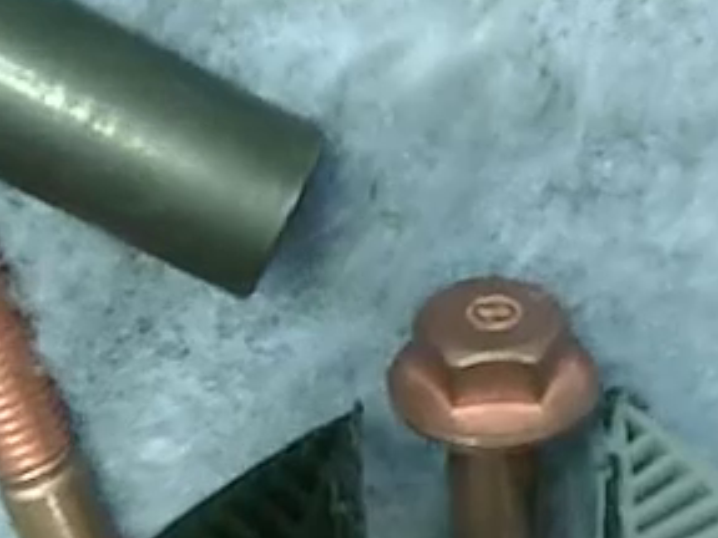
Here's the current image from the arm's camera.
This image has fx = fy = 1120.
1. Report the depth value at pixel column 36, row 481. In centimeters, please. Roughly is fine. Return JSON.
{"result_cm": 12}
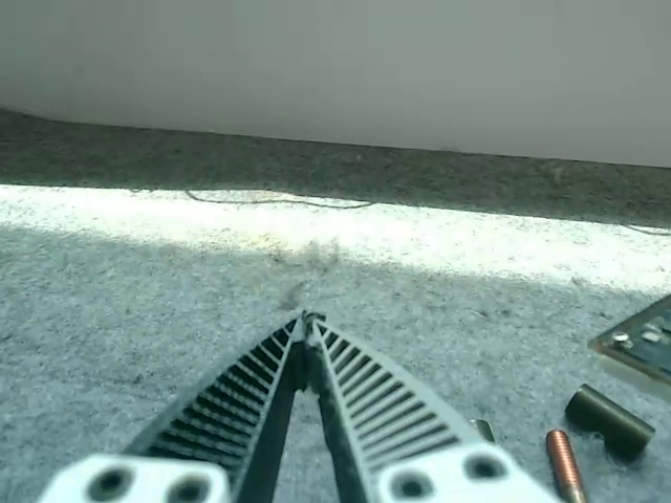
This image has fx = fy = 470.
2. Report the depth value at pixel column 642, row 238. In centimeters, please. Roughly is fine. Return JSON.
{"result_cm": 35}
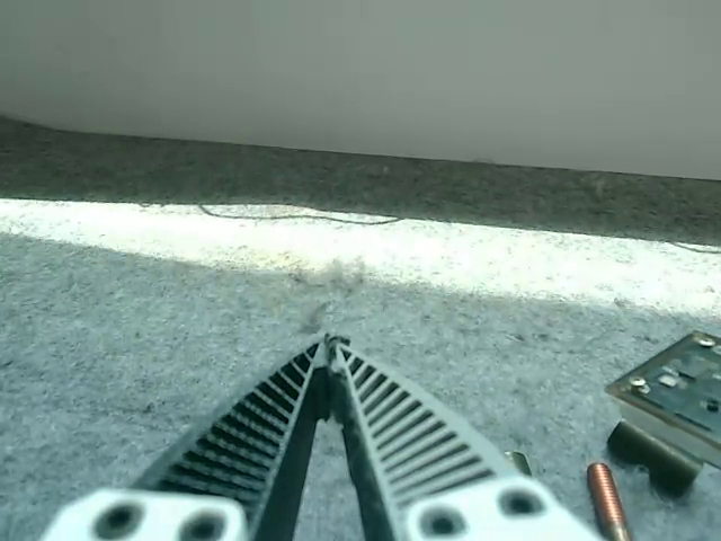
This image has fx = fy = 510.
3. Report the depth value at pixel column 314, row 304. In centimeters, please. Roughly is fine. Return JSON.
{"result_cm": 31}
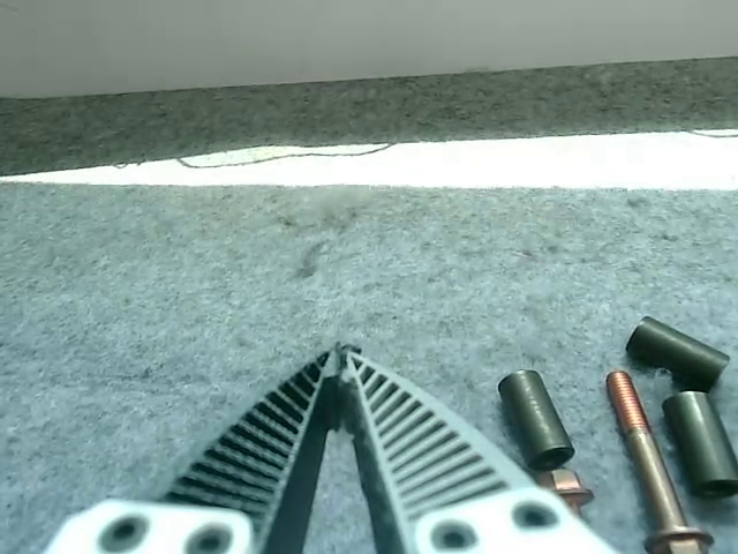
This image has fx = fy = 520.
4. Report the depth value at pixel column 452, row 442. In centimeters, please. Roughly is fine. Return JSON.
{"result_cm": 9}
